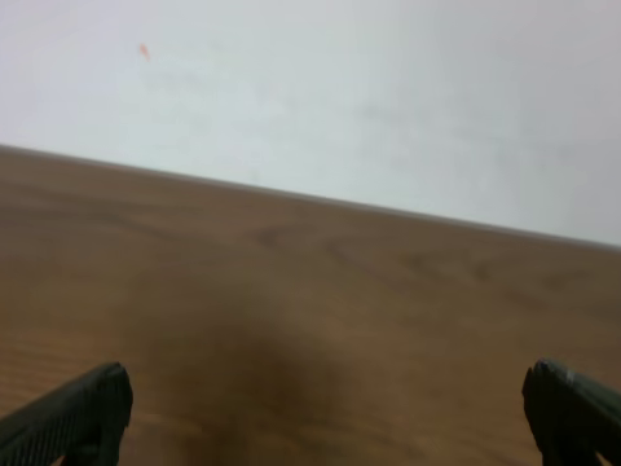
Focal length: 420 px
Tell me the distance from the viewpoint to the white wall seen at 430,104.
Roughly 51.2 cm from the viewpoint.
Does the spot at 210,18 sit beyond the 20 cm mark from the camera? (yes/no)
Yes
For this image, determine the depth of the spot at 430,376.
Approximately 42.6 cm.
